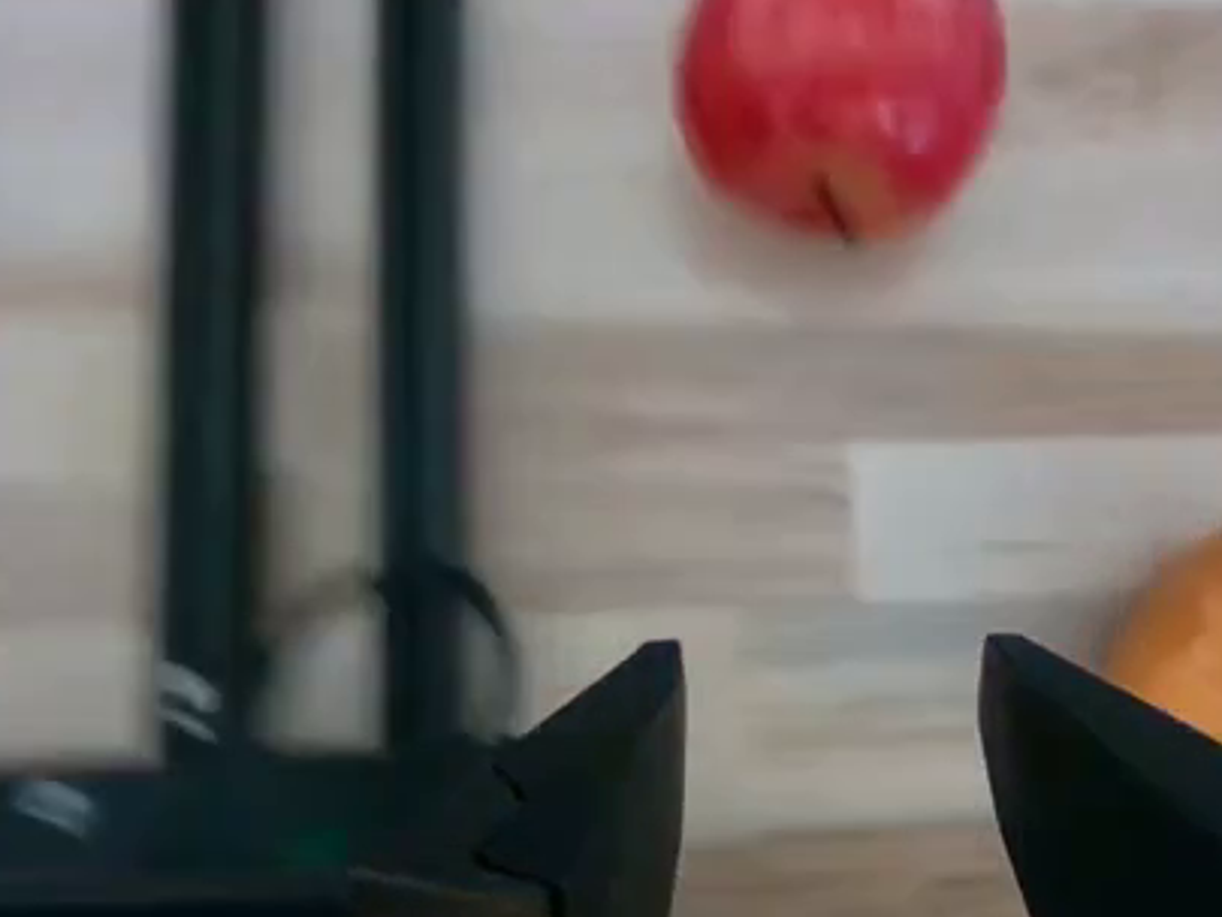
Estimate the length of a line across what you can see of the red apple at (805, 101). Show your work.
Actual size ≈ 7.6 cm
Edge pixels: (680, 101), (997, 101)
Size in the image = 997 − 680 = 317 px
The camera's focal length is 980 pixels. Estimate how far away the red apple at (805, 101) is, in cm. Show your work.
Depth = focal length × actual size / size in the image = 980 × 7.6 / 317 = 23.5 cm
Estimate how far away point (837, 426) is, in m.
0.277
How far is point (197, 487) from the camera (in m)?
0.252
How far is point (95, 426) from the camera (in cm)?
26.7
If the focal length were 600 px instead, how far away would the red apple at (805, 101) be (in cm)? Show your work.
Depth = focal length × actual size / size in the image = 600 × 7.6 / 317 = 14.4 cm
